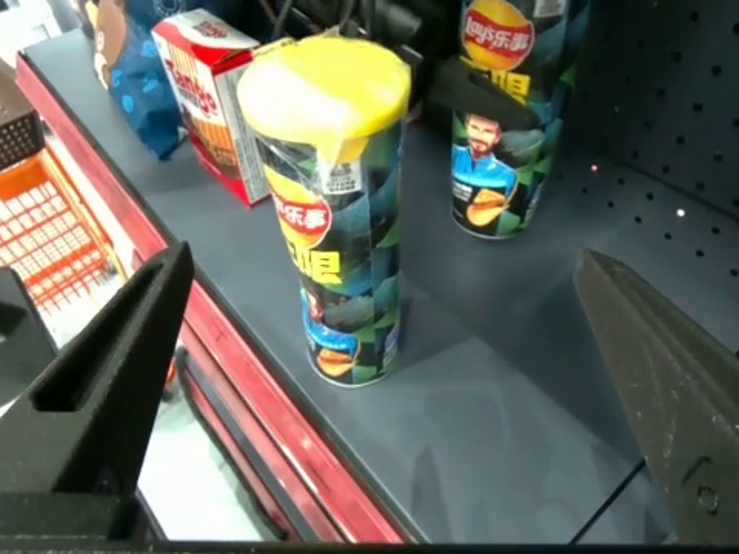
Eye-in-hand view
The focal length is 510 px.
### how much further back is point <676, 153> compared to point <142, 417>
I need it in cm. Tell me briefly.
By about 27.7 cm.

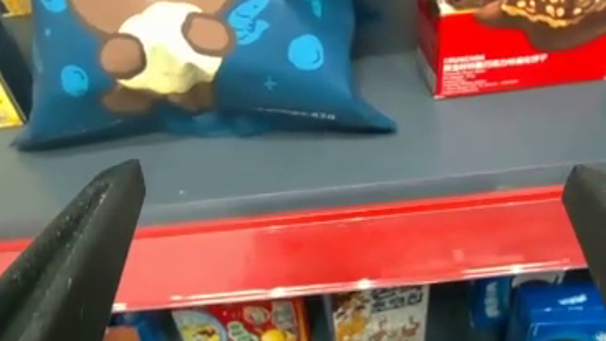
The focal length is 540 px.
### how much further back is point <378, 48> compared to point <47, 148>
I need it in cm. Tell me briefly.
By about 5.8 cm.

